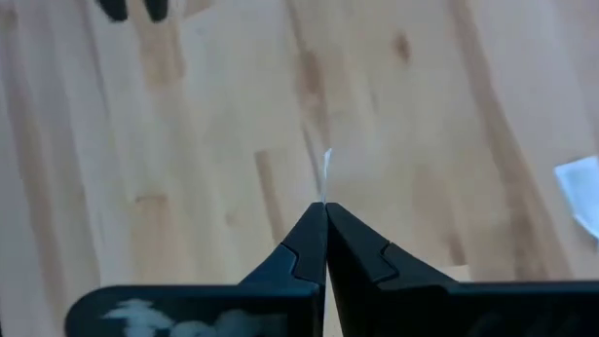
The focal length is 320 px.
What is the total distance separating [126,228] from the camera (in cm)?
28.6

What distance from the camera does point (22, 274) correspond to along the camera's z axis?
0.321m

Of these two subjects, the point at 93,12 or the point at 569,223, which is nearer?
the point at 569,223

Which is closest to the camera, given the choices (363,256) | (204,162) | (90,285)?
(363,256)

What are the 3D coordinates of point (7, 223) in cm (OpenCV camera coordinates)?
(-30.1, 5.7, 32.7)

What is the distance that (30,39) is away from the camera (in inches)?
12.57

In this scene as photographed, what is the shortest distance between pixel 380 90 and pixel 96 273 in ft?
0.980

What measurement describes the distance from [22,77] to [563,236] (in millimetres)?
483

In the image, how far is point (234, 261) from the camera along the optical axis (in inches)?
10.11

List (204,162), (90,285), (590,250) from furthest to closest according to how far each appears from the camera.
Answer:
(90,285) → (204,162) → (590,250)

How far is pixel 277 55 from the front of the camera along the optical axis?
24.7 cm

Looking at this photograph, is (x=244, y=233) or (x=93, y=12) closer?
(x=244, y=233)

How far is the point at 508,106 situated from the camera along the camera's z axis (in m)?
0.203

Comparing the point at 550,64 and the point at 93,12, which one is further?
the point at 93,12

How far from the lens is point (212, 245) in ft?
0.860

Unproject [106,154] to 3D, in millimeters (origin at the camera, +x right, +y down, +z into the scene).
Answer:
(-178, -13, 293)

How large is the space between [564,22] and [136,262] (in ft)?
1.204

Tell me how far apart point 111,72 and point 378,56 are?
240 millimetres

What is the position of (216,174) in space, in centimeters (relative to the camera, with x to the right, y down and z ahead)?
(-6.8, 0.5, 26.1)

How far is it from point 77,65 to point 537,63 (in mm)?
381

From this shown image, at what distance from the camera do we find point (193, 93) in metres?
0.268

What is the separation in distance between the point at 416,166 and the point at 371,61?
81mm

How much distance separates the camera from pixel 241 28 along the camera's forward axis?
0.256 m
